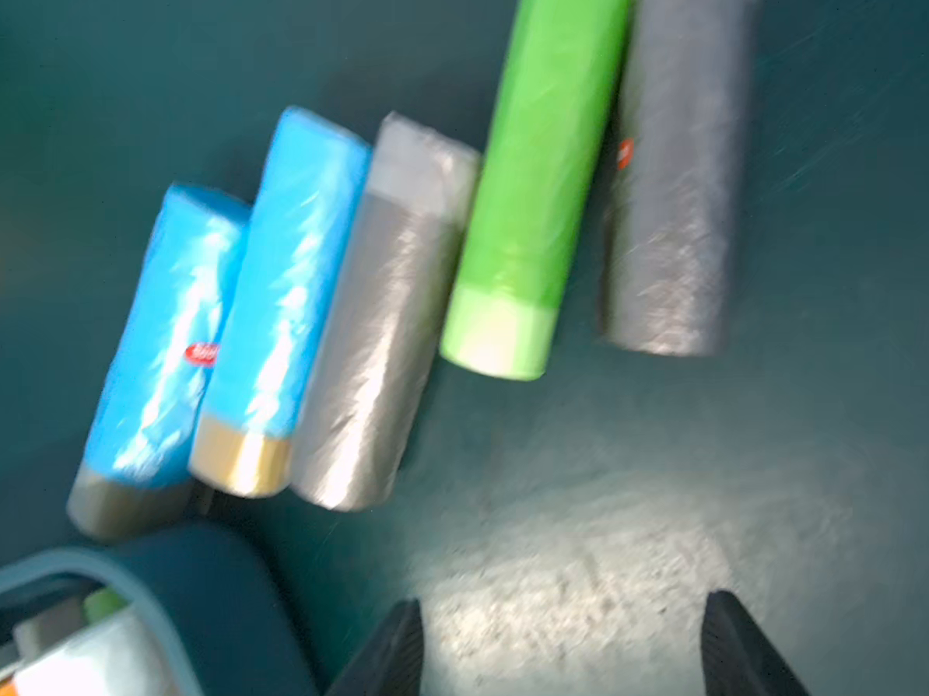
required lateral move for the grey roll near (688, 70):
right
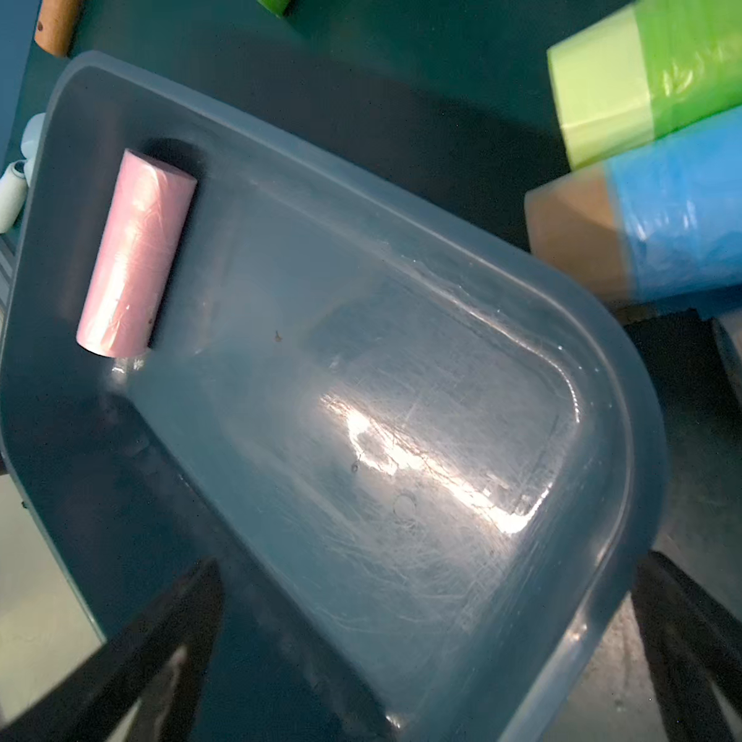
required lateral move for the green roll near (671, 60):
right
